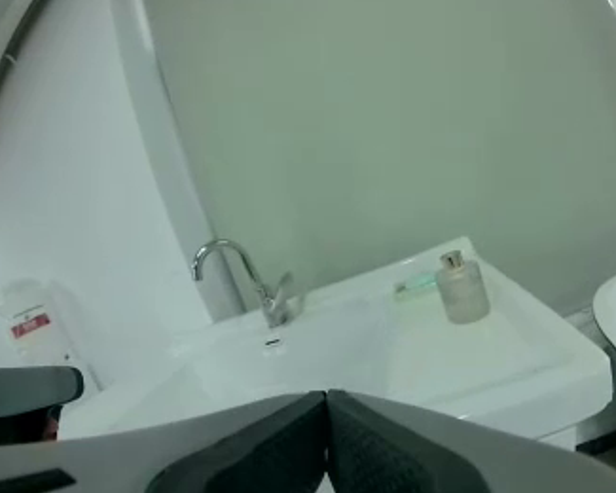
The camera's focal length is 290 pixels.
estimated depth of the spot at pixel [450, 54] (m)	0.677
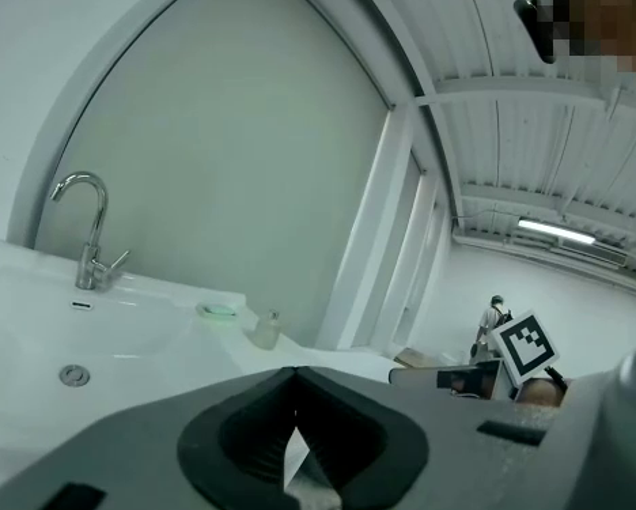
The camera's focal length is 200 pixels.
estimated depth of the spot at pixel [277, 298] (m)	1.098
